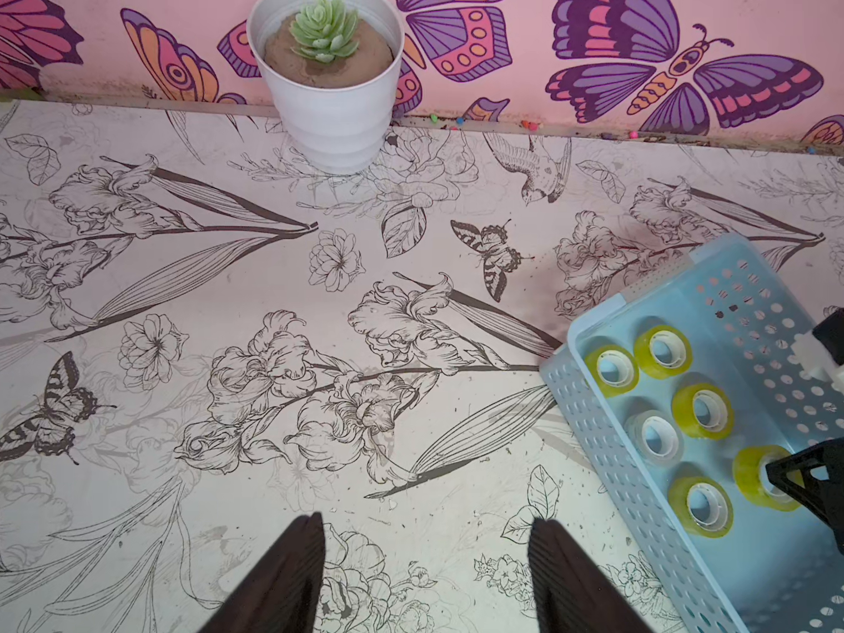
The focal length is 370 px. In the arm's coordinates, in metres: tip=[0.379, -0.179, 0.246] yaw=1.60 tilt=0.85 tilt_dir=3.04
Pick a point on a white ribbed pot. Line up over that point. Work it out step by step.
White ribbed pot: at (328, 115)
Where the gripper would land: (391, 500)
Gap right in the image ~ -0.064 m
Gap up in the image ~ 0.282 m
Image right, in the arm's axes = (cos(yaw), sin(yaw)) = (cos(1.60), sin(1.60)) = (-0.029, 1.000)
Image up, in the arm's axes = (-sin(yaw), cos(yaw)) = (-1.000, -0.029)
Move = gap right * image right + gap up * image up = -0.064 * (-0.029, 1.000) + 0.282 * (-1.000, -0.029) = (-0.280, -0.072) m
Goal = tip + move = (0.379, -0.179) + (-0.280, -0.072) = (0.099, -0.251) m
Distance to move = sqrt((-0.280)**2 + (-0.072)**2) = 0.289 m
Lined up before the move (within 0.02 m)? 0.289 >= 0.02, so no
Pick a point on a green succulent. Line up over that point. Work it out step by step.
Green succulent: at (326, 29)
Where the gripper would land: (391, 500)
Gap right in the image ~ -0.067 m
Gap up in the image ~ 0.334 m
Image right, in the arm's axes = (cos(yaw), sin(yaw)) = (cos(1.60), sin(1.60)) = (-0.029, 1.000)
Image up, in the arm's axes = (-sin(yaw), cos(yaw)) = (-1.000, -0.029)
Move = gap right * image right + gap up * image up = -0.067 * (-0.029, 1.000) + 0.334 * (-1.000, -0.029) = (-0.332, -0.077) m
Goal = tip + move = (0.379, -0.179) + (-0.332, -0.077) = (0.047, -0.256) m
Distance to move = sqrt((-0.332)**2 + (-0.077)**2) = 0.341 m
Lined up before the move (within 0.02 m)? 0.341 >= 0.02, so no
